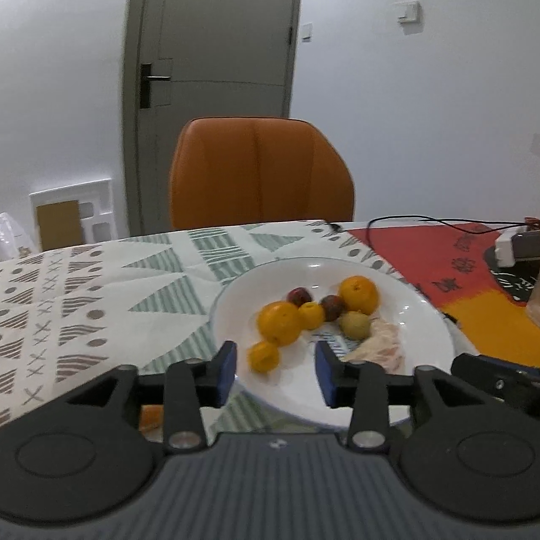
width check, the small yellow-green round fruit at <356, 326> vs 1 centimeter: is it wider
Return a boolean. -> true
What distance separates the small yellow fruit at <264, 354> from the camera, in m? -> About 0.233 meters from the camera.
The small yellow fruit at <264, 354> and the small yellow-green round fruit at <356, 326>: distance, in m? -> About 0.091 meters apart.
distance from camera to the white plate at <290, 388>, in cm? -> It's roughly 22.8 centimeters from the lens.
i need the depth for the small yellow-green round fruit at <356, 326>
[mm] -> It's about 273 millimeters away.
